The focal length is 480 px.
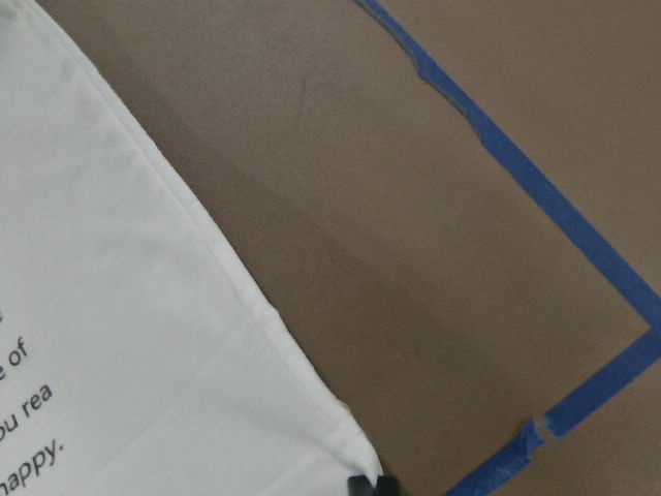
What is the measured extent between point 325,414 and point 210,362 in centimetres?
5.4

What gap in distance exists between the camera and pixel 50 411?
0.21 metres

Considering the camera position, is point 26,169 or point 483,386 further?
point 26,169

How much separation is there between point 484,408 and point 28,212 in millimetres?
221

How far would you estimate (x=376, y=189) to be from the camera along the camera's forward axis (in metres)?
0.20

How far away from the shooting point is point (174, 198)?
0.704ft

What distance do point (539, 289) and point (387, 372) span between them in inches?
2.71

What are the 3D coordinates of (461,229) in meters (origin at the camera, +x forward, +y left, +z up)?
(0.198, -0.054, 0.007)

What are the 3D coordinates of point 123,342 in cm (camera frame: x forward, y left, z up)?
(20.8, 9.1, -4.2)

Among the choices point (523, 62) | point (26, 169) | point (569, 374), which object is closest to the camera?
point (569, 374)

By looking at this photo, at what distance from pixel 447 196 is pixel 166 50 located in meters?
0.15

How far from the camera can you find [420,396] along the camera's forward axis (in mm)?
190

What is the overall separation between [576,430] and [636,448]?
22mm

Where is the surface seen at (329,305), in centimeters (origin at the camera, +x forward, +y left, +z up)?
(20.1, 0.1, -2.5)

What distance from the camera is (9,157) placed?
23.0 cm

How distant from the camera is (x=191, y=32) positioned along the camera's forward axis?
0.23 meters

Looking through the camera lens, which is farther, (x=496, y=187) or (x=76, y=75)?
(x=76, y=75)

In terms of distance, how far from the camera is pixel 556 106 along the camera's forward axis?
200 millimetres

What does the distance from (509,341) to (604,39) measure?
0.13 meters

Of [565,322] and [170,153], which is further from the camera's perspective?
[170,153]

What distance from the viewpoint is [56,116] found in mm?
228

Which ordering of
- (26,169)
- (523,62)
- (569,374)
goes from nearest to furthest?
(569,374)
(523,62)
(26,169)

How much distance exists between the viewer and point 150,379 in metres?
0.20
